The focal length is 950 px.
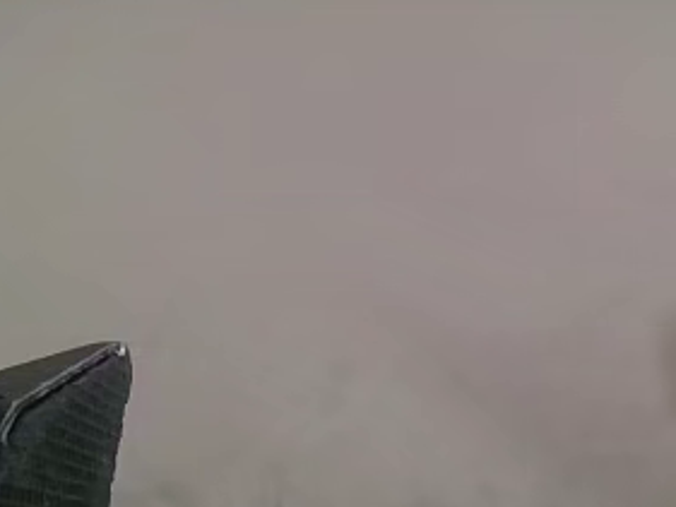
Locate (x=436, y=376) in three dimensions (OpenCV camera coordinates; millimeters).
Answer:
(23, 28, 216)

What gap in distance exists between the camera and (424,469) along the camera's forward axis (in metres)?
0.193

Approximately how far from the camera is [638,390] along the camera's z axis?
8.30 inches

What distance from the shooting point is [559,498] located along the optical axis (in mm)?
186

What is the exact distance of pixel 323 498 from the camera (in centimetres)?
18.7

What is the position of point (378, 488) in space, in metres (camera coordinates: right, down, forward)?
(0.008, 0.048, 0.189)

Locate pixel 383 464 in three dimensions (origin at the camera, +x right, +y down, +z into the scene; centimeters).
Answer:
(1.0, 4.4, 19.4)

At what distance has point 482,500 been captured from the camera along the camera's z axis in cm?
18.6

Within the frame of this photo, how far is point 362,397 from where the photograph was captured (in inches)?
8.28

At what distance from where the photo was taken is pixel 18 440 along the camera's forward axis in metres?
0.075

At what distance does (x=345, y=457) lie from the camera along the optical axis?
0.196 metres

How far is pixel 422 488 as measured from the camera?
189 mm
